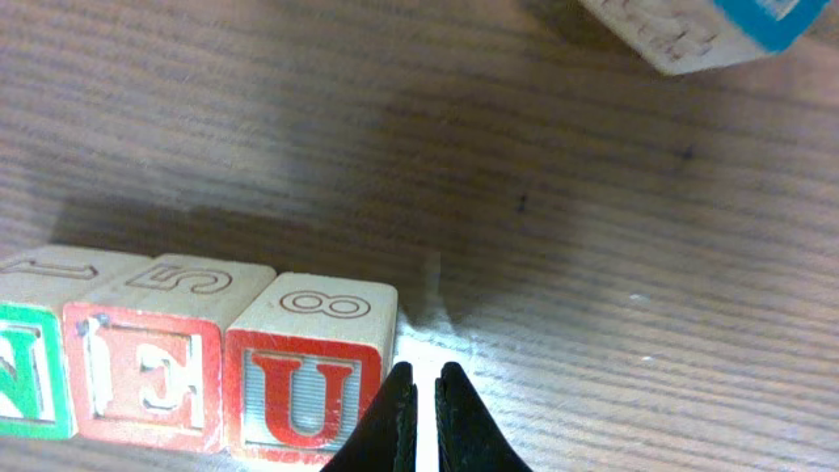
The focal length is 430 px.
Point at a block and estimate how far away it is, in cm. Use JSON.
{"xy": [147, 323], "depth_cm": 8.1}
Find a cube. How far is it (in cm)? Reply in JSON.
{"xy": [54, 273], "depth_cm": 9.2}
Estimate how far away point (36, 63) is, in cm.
9.5
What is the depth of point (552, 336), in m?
0.109
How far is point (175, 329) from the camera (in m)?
0.081
